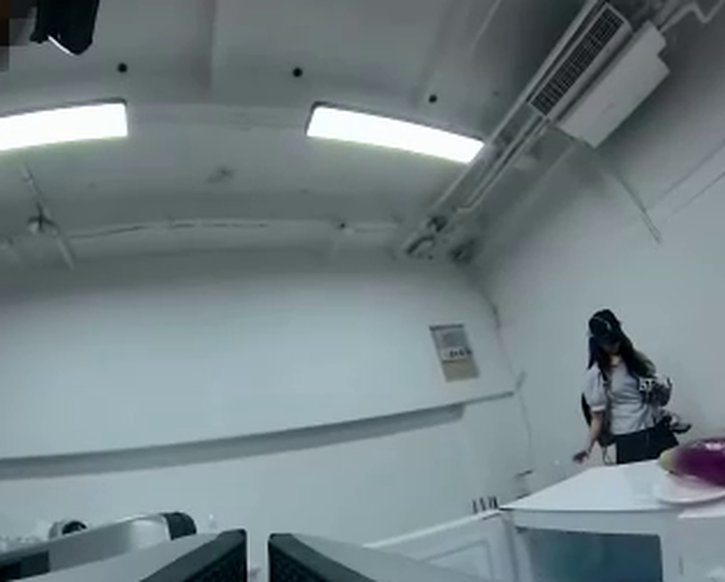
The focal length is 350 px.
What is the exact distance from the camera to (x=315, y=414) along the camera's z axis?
2488 millimetres

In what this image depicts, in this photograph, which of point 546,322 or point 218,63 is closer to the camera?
point 218,63

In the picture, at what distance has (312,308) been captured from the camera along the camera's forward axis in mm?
2952

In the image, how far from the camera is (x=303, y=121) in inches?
87.35

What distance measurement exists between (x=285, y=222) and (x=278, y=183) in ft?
1.07

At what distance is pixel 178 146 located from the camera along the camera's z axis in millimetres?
2108

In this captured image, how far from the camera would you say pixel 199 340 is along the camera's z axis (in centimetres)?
237.4

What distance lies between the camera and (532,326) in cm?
341.3

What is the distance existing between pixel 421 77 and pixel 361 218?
1.18 meters

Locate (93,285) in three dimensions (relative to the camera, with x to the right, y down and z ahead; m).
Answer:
(-2.062, -0.124, 2.204)

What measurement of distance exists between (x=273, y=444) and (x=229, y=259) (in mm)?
1590

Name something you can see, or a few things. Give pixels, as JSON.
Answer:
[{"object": "eggplant", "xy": [709, 458]}]

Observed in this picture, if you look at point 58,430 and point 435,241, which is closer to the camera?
point 58,430

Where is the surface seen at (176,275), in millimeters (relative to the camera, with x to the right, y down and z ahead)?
(-1474, -164, 2559)

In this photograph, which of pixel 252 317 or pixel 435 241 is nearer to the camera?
pixel 252 317

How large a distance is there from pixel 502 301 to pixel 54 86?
161.95 inches

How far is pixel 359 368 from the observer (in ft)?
9.37

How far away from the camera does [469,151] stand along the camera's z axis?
91.26 inches
